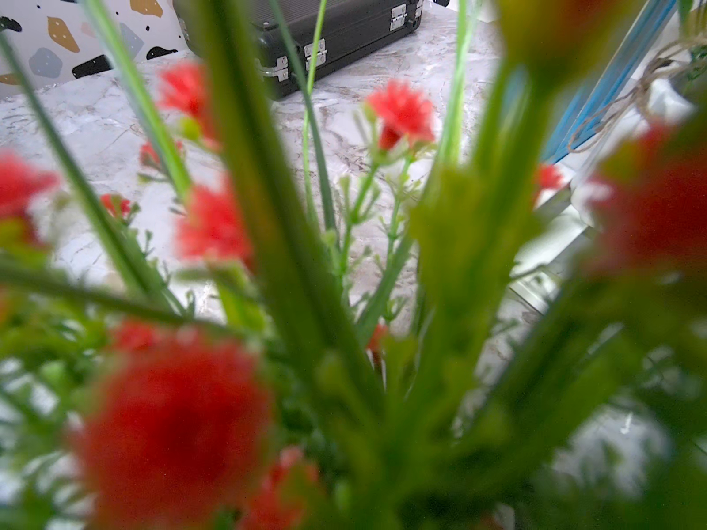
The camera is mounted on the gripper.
distance camera the point at (1, 86) -> About 40.4 cm
Looking at this photo, what's the depth of the point at (57, 118)? -> About 33.0 cm
What's the spatial distance between the point at (57, 118) and the point at (1, 86)? -> About 19.1 cm
I need to know: is the point at (103, 66) over 100 cm from the camera? -> No
What's the depth to the point at (440, 65)? -> About 40.9 cm
Please report the distance between the lens and the point at (628, 421). -> About 16.5 cm
Of the point at (209, 510) and the point at (117, 156), which is a longer way from the camera? -> The point at (117, 156)
